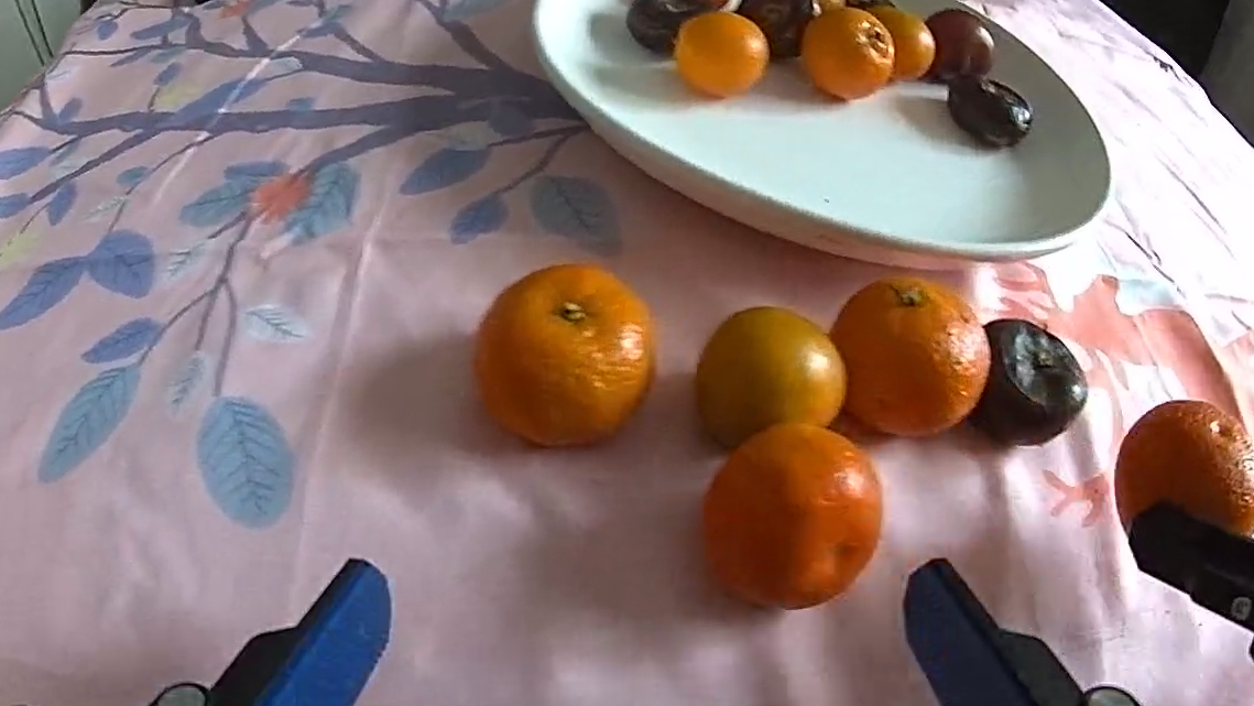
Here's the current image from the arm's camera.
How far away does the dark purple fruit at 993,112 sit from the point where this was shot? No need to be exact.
25 centimeters
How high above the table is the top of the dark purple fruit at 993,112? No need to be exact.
3 centimeters
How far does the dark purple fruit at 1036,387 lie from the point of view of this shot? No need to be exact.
17 centimeters
